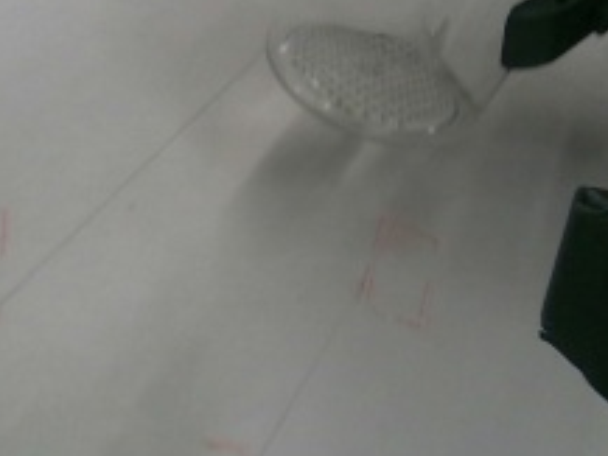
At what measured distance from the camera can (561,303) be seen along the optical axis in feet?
0.298

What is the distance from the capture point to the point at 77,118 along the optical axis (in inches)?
9.12

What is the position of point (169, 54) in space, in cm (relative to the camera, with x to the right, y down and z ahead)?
(-6.1, -7.8, 27.0)

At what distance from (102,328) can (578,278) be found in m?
0.140

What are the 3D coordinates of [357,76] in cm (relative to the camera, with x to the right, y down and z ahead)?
(2.3, -7.1, 29.7)

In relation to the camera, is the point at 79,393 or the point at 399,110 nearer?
the point at 79,393

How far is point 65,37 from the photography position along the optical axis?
0.258m

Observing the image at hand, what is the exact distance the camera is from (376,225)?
0.243 meters

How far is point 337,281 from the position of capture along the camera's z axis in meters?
0.222

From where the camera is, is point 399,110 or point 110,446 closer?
point 110,446

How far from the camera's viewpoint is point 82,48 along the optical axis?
0.257 m

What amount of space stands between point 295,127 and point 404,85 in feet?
0.225

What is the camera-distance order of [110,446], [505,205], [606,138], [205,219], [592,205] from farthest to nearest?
[606,138]
[505,205]
[205,219]
[110,446]
[592,205]

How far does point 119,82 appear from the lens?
0.250 m

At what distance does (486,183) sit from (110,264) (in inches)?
6.49

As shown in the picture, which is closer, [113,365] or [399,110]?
[113,365]

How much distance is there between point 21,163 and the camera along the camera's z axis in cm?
21.1

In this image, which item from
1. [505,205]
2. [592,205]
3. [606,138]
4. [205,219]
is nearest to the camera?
[592,205]

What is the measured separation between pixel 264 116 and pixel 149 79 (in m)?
0.052

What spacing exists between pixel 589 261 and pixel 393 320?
0.447 feet

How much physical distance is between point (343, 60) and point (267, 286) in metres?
0.139

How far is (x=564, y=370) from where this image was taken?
229 mm

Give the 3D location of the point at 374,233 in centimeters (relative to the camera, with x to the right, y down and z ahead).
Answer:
(2.6, 0.2, 24.0)
